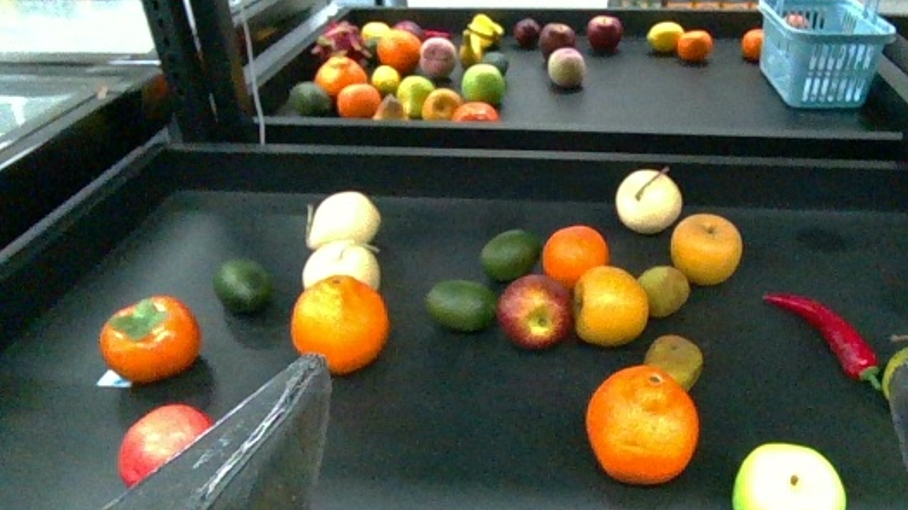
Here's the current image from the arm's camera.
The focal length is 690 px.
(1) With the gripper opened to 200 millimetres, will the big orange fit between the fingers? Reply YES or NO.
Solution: YES
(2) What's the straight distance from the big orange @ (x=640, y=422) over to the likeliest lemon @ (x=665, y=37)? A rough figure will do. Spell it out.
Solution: one thousand four hundred thirty-eight millimetres
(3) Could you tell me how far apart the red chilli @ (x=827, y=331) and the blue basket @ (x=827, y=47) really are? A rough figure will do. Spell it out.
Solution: eight hundred twenty-three millimetres
